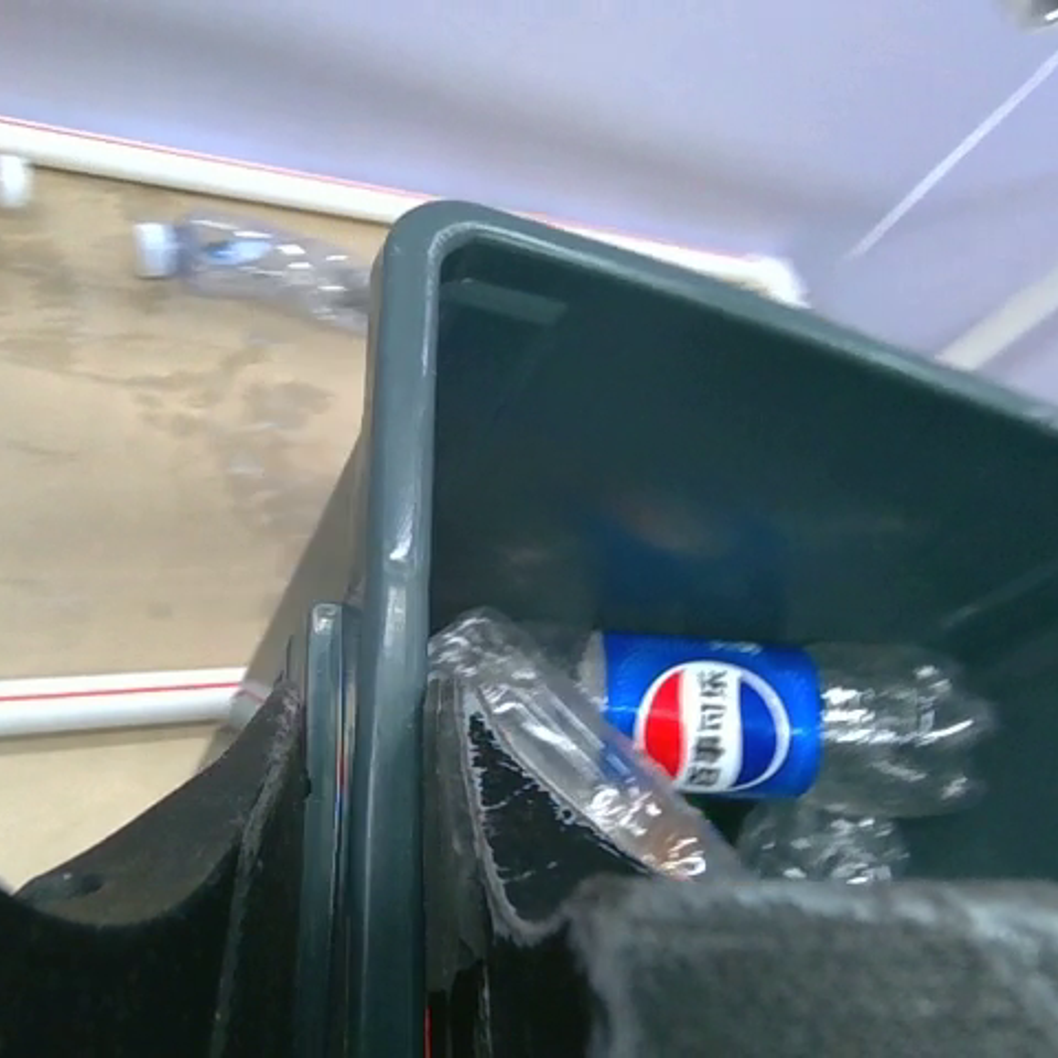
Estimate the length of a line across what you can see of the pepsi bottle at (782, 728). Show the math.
Physical size ≈ 5.5 cm
Edges: (779, 796), (787, 647)
Size in the image = sqrt((787 - 779)^2 + (796 - 647)^2) = 149 px
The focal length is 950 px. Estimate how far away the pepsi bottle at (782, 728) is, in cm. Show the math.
Distance = focal length * physical size / size in the image = 950 * 5.5 / 149 = 35.1 cm
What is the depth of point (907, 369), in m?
0.244
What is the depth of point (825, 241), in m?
0.916
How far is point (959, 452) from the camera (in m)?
0.271
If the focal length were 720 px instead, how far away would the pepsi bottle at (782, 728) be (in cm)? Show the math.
Distance = focal length * physical size / size in the image = 720 * 5.5 / 149 = 26.6 cm
